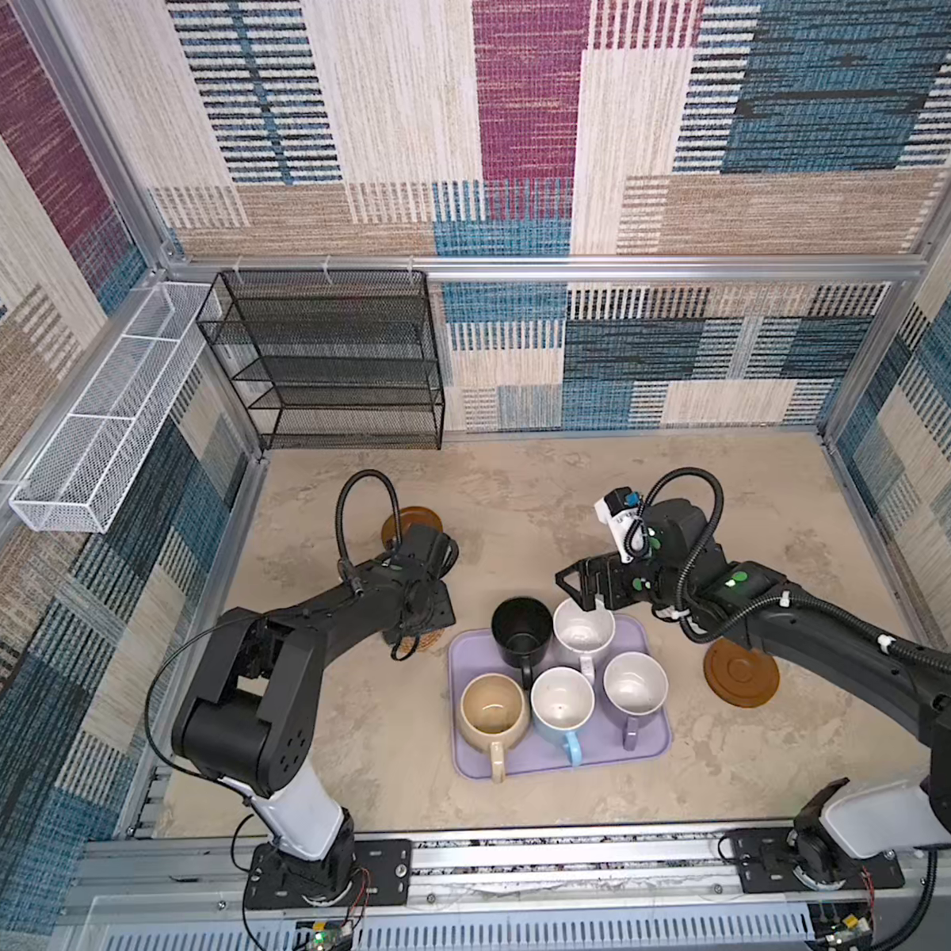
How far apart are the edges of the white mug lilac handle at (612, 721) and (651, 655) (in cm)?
10.6
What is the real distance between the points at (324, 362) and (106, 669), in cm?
60.5
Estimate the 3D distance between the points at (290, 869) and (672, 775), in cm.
49.4
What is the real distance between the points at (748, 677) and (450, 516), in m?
0.571
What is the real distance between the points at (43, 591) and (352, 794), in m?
0.458
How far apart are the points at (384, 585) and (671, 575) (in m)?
0.324
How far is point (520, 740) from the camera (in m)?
0.794
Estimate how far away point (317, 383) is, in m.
1.165
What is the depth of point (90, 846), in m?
0.782
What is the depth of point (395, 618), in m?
0.677
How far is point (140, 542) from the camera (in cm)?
89.7
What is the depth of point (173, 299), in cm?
92.7
